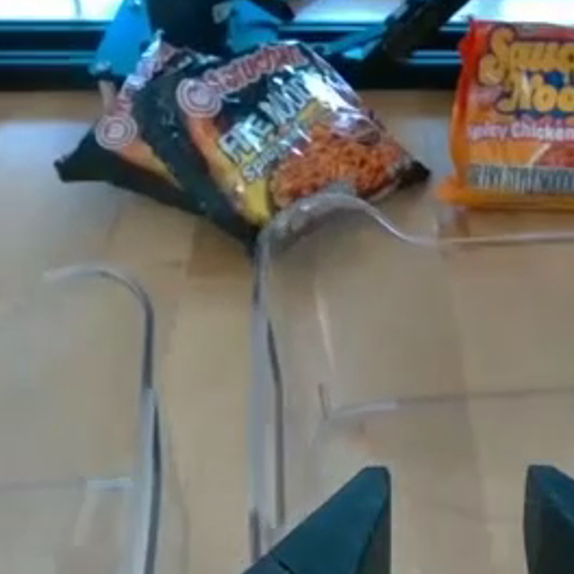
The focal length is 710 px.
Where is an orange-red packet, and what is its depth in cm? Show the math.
Position in the image: (564, 114)
Opposite edges: (565, 206), (567, 26)
Size in pixels = √((567 - 565)² + (206 - 26)²) = 180 px
Actual size ≈ 9.8 cm
Depth = focal length × actual size / size in pixels = 710 × 9.8 / 180 = 38.7 cm
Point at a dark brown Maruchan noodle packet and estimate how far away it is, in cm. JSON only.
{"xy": [268, 138], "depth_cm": 37.1}
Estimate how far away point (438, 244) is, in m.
0.403
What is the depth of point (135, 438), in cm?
30.8
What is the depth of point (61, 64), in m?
0.490
